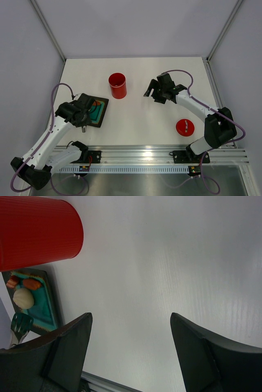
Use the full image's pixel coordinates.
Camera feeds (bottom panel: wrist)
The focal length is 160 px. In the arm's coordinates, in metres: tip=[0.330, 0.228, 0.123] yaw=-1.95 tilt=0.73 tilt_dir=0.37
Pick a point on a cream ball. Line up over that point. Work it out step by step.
Cream ball: pixel (23, 298)
Where the gripper would land: (170, 286)
Gap right in the picture ≈ -0.379 m
Gap up in the picture ≈ -0.080 m
Picture right, in the arm's axes = (cos(yaw), sin(yaw)) = (cos(-1.95), sin(-1.95)) = (-0.370, -0.929)
Picture up, in the arm's axes = (-sin(yaw), cos(yaw)) = (0.929, -0.370)
Move = gap right × picture right + gap up × picture up = -0.379 × (-0.370, -0.929) + (-0.080) × (0.929, -0.370) = (0.066, 0.382) m
Target = tip + move = (0.330, 0.228) + (0.066, 0.382) = (0.396, 0.610) m
Distance to move = √(0.066² + 0.382²) = 0.388 m
Lined up before moving (within 0.02 m)? 0.388 ≥ 0.02, so no
